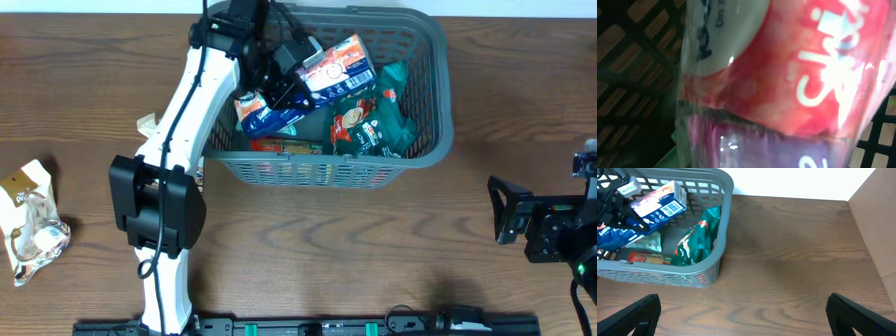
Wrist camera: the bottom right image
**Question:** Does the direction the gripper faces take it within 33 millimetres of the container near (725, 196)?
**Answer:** No

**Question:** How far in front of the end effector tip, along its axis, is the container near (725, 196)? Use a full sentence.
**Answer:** Moving straight along its axis, the tool tip reaches the level of the container near (725, 196) after 303 millimetres.

